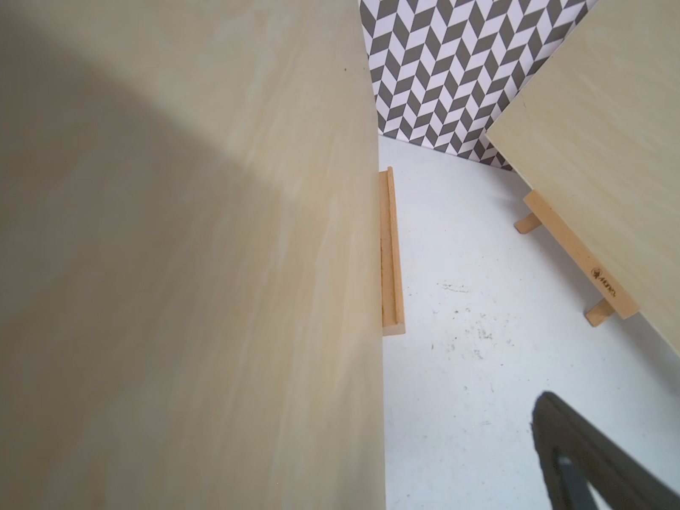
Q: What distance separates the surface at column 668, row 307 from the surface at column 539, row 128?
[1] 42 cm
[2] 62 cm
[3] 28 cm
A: [3]
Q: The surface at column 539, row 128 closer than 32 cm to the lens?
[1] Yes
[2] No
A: [2]
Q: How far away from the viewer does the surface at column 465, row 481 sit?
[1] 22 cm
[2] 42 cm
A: [1]
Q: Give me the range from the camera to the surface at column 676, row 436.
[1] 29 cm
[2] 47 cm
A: [1]
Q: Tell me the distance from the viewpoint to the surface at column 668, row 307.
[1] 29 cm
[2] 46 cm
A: [1]
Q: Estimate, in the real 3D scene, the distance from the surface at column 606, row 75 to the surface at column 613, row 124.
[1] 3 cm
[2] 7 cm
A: [2]
